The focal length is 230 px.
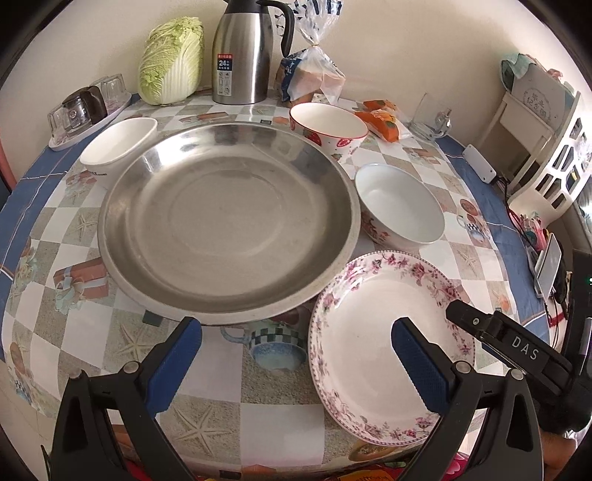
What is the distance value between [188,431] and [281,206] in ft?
0.727

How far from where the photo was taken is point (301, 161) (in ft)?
0.780

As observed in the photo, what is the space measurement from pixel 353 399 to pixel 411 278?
137 millimetres

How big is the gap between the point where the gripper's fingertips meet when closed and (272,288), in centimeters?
4.6

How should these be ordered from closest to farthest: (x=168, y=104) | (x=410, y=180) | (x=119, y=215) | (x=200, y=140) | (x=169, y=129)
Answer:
1. (x=119, y=215)
2. (x=200, y=140)
3. (x=410, y=180)
4. (x=169, y=129)
5. (x=168, y=104)

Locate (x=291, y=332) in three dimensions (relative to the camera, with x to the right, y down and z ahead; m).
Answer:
(-0.003, 0.066, 0.183)

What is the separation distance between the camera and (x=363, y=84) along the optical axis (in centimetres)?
46.0

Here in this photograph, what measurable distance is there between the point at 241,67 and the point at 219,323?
455mm

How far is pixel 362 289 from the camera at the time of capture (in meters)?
0.207

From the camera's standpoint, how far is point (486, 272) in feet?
0.855

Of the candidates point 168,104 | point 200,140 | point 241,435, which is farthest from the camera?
point 168,104

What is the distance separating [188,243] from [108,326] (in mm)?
116

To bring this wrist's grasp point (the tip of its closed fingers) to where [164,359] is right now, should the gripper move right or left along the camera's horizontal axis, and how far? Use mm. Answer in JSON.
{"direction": "left", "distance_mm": 49}

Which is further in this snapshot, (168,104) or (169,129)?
(168,104)

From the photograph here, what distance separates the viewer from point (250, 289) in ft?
0.560

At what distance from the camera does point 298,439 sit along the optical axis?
0.135 meters

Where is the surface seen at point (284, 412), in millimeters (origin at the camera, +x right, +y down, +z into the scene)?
(-8, 125, 147)

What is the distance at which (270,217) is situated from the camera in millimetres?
210

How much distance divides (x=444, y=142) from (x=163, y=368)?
0.720 m

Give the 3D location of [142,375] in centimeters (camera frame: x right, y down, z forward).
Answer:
(-5.4, 4.3, 5.8)

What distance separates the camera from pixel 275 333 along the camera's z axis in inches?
7.11

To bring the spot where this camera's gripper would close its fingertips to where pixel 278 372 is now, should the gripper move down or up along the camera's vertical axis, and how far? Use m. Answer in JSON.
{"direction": "down", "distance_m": 0.060}

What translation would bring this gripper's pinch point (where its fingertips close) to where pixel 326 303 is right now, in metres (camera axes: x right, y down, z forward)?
(0.026, 0.006, 0.051)

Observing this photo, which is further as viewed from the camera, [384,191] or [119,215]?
[384,191]

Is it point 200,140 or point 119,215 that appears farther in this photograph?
point 200,140

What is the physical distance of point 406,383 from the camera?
0.543 ft

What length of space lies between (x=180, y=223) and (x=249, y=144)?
129 millimetres
